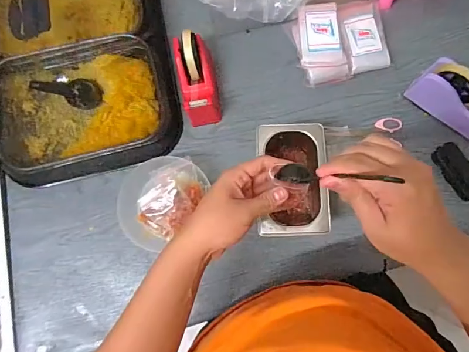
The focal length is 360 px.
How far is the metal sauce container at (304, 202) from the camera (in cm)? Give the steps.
Endpoints: (292, 124), (294, 236)
Physical span ≈ 18.8 cm
Span in the image = sqrt((294 - 292)^2 + (236 - 124)^2) = 112 px
Depth = focal length * physical span / span in the image = 360 * 18.8 / 112 = 60.4 cm
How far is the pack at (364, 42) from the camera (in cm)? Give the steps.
Endpoints: (355, 2), (372, 70)
Physical span ≈ 13.8 cm
Span in the image = sqrt((372 - 355)^2 + (70 - 2)^2) = 70 px
Depth = focal length * physical span / span in the image = 360 * 13.8 / 70 = 71.0 cm
